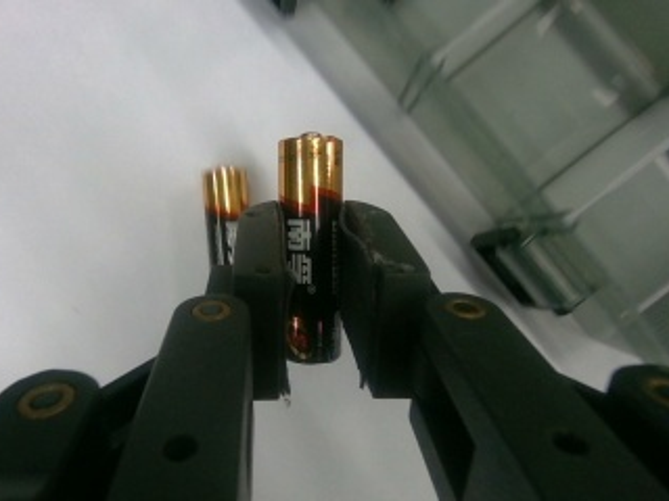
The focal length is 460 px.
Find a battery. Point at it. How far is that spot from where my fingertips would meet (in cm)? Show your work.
Where the fingertips would meet: at (313, 276), depth ≈ 11.2 cm
Battery: at (310, 153), depth ≈ 9.8 cm
Ahead = object depth - fingertip depth = 9.8 - 11.2 = -1.4 cm
Right of the fingertips ≈ -0.2 cm
Down from the fingertips ≈ -2.7 cm
Straight-line distance = sqrt(ahead^2 + right^2 + down^2) = sqrt((-1.4)^2 + (-0.2)^2 + (-2.7)^2) = 3.0 cm
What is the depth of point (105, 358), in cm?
15.9
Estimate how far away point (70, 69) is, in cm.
15.6
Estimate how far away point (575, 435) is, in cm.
5.1
